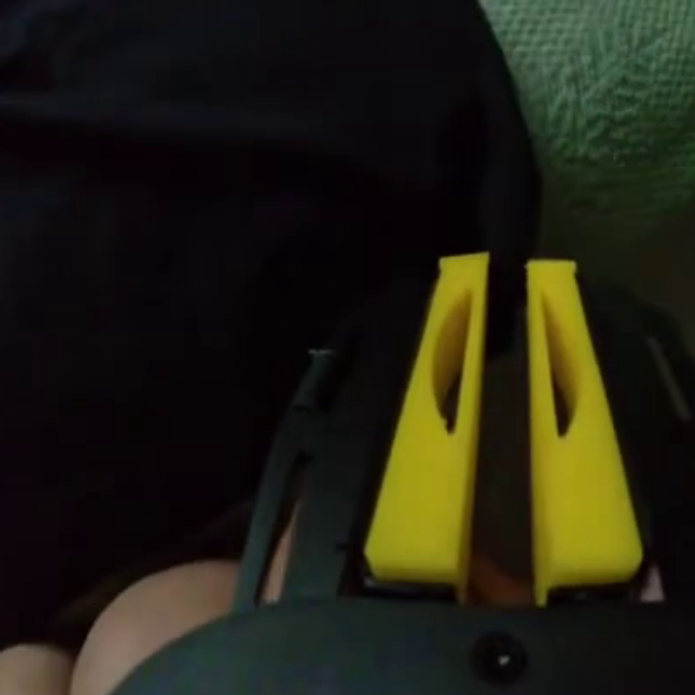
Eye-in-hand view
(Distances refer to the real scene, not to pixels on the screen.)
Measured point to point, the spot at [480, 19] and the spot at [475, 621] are 9.9 inches apart.
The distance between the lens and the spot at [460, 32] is 7.9 inches.
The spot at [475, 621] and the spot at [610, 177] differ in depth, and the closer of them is the spot at [475, 621].
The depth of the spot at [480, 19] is 8.0 inches.
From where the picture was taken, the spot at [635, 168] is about 8.7 inches away.
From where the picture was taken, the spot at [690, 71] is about 7.9 inches away.
